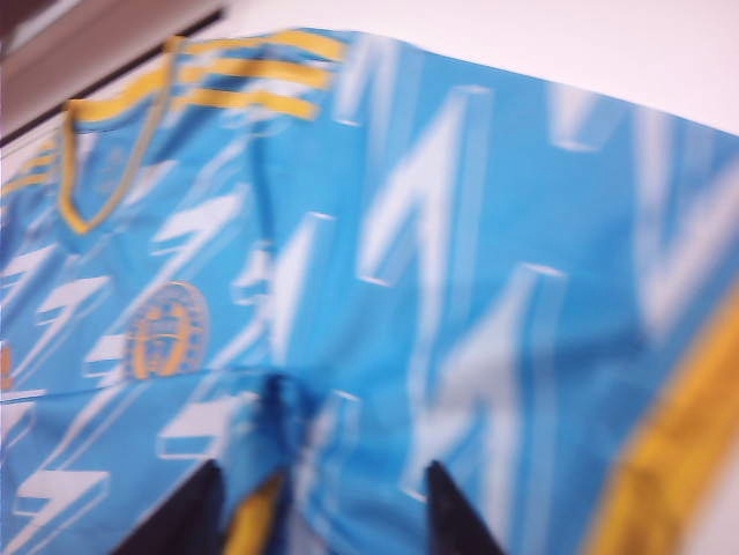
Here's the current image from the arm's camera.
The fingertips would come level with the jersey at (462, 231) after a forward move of 13.5 cm.
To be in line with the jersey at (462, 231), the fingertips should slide 4.2 cm to the right.
